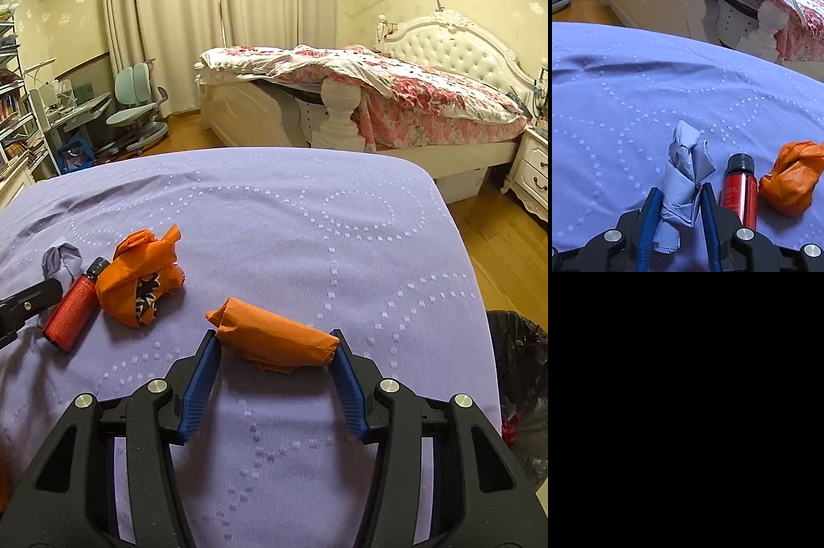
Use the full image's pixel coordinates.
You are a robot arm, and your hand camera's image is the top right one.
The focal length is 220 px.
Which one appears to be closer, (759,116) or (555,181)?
(555,181)

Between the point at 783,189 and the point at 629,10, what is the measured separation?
1.667 metres

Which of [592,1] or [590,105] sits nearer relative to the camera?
[590,105]

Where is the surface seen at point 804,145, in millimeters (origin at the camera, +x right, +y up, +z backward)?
(85, -7, -148)

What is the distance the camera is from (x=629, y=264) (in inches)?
2.48

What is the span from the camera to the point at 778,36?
0.595 meters

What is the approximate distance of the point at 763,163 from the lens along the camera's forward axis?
17.4 centimetres

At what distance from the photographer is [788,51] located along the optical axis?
69.4 centimetres

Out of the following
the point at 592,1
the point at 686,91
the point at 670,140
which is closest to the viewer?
the point at 670,140

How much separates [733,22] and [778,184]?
2.413 ft

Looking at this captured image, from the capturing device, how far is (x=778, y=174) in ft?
0.470

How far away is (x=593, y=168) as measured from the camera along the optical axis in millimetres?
137

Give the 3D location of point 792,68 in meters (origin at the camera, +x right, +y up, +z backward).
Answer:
(0.452, 0.288, -0.858)

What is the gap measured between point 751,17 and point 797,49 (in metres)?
0.292

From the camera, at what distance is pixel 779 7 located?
49.5cm

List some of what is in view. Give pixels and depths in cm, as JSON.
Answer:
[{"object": "pale crumpled wad", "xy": [685, 175], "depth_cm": 12.2}]

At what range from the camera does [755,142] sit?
18.8 centimetres

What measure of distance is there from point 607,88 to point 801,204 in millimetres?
184
